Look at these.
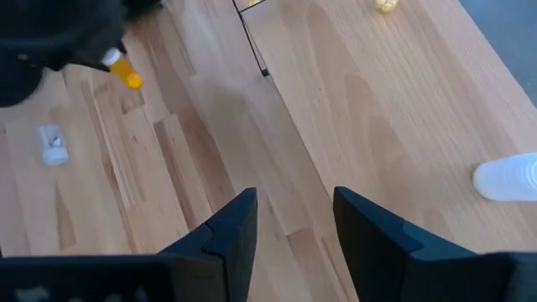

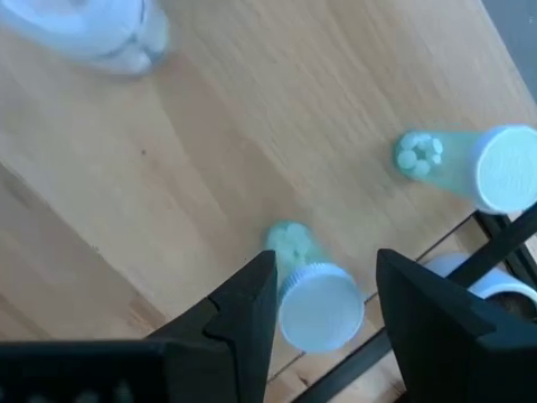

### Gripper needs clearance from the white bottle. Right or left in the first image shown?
left

